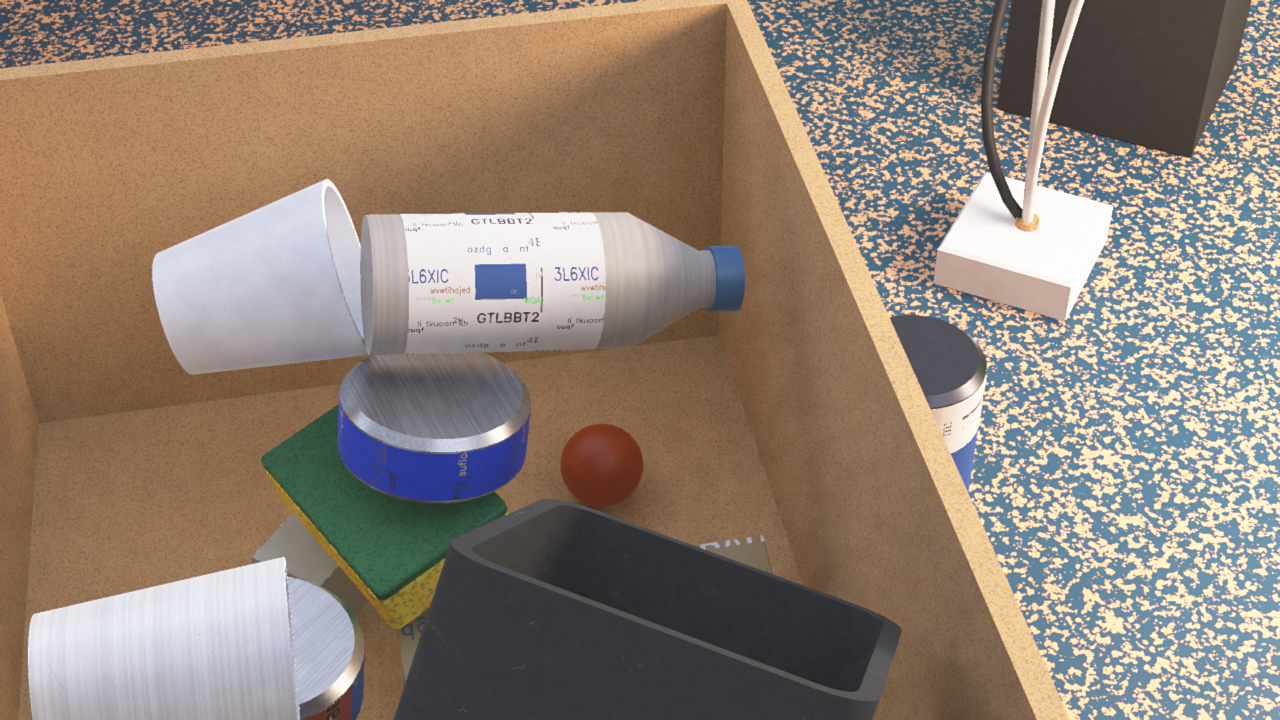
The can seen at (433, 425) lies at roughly 82.5 cm from the camera.
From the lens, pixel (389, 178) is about 98.1 cm away.
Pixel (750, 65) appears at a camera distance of 91.5 cm.
